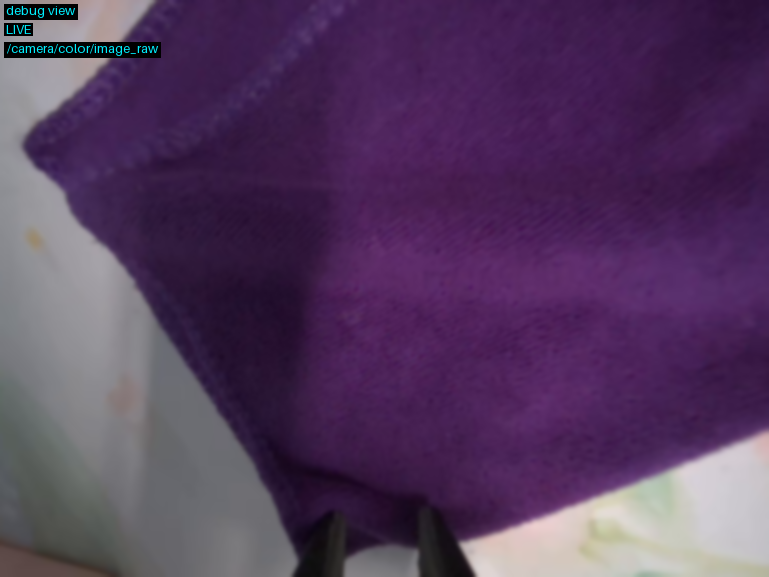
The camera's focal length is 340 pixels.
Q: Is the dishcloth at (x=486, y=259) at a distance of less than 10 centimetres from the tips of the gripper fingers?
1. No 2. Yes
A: 2. Yes
